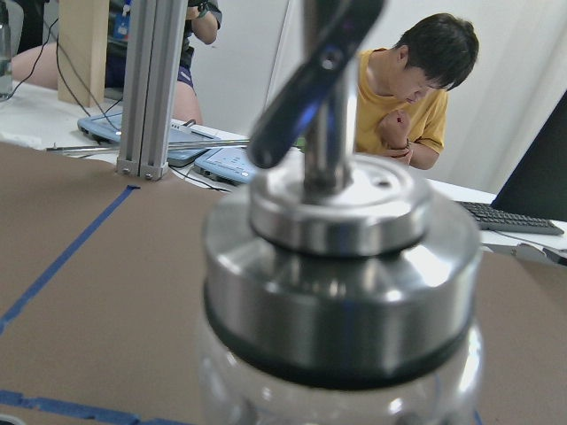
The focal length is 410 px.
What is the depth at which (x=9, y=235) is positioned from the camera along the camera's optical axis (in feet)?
1.386

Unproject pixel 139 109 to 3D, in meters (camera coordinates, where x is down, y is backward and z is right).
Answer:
(-0.138, -0.556, -0.197)

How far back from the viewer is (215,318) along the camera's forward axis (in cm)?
21.4

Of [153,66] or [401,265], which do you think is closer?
[401,265]

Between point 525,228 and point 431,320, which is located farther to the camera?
point 525,228

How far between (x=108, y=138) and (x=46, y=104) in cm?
31.7

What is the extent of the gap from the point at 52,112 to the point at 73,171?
607 mm

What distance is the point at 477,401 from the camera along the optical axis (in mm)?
365

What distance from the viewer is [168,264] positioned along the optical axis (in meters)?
0.442

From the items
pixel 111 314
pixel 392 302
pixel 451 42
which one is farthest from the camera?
pixel 451 42

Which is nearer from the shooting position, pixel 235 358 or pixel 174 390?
pixel 235 358

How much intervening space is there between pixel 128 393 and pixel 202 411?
0.054m

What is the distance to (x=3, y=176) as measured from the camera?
528mm

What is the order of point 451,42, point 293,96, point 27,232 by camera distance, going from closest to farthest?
point 293,96 < point 27,232 < point 451,42

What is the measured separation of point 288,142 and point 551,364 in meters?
0.436

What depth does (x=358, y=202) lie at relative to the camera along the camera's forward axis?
0.204 meters

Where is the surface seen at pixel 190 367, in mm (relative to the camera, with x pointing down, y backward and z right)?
(125, -327, -76)

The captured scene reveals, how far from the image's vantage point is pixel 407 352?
0.679 feet

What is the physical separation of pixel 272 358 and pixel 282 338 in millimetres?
13

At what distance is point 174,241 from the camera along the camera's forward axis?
0.485 meters

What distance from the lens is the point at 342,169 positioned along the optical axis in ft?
0.686

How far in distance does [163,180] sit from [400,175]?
17.60 inches

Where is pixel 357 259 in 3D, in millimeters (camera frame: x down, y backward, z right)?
(24, -198, 35)
